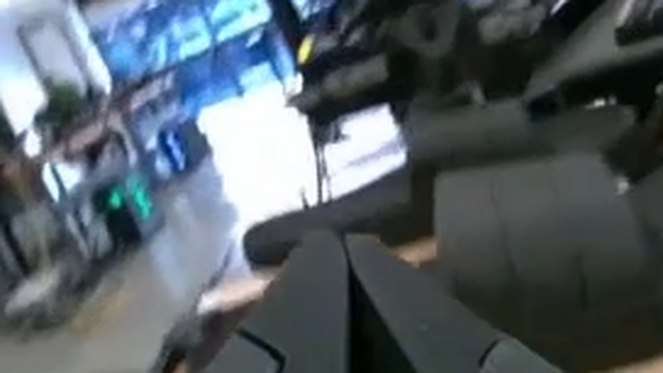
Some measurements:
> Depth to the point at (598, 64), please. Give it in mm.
It's about 1040 millimetres away.
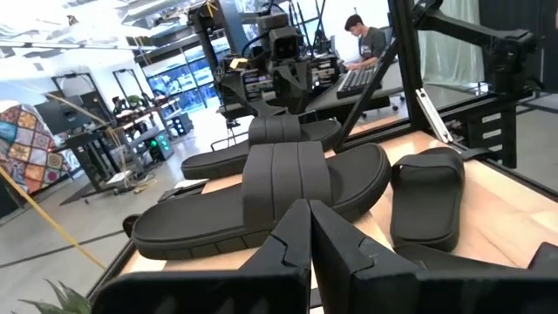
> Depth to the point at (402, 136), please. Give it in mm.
It's about 748 millimetres away.
